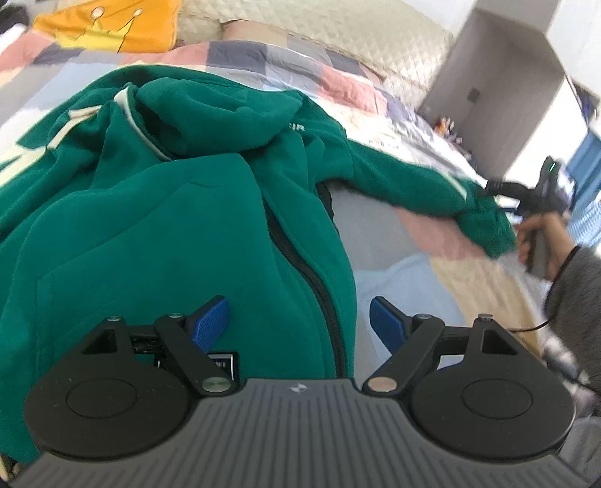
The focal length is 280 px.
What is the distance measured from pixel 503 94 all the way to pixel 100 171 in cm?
177.9

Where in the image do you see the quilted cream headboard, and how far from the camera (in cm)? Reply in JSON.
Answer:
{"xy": [338, 22], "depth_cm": 87.9}

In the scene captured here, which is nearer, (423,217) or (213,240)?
(213,240)

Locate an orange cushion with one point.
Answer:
(109, 26)

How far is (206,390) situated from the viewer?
56mm

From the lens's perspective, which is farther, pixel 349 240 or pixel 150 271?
pixel 349 240

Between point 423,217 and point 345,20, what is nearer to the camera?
point 423,217

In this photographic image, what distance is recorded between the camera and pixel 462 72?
1.145m

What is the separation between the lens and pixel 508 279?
439mm

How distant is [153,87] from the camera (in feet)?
0.798

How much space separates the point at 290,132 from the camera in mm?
344

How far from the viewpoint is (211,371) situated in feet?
0.209

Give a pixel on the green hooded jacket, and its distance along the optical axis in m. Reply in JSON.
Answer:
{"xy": [157, 210], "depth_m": 0.184}

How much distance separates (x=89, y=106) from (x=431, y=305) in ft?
1.634

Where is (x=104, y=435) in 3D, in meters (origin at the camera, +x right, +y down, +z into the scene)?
(-0.039, 0.039, 0.034)

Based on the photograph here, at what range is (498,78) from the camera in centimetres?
113.1

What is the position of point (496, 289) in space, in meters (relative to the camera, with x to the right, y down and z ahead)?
(0.342, 0.093, 0.400)

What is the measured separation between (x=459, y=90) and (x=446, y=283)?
1.404 meters

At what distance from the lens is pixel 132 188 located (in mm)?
182

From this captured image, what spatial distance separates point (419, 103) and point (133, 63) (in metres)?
1.283
